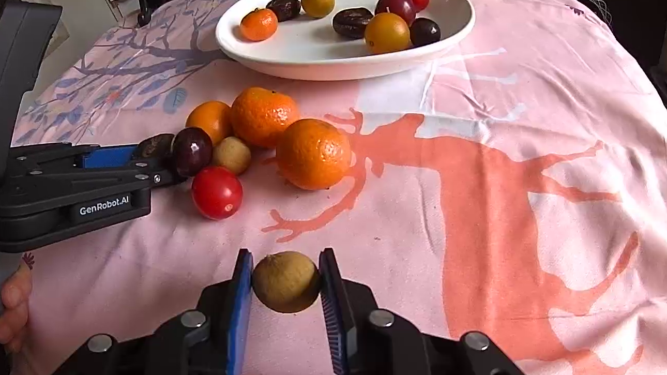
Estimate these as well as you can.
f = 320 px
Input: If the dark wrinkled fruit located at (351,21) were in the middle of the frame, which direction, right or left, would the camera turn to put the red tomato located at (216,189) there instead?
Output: left
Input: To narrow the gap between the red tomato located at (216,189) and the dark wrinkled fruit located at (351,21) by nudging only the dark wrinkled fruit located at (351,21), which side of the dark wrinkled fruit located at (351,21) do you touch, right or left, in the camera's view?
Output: right
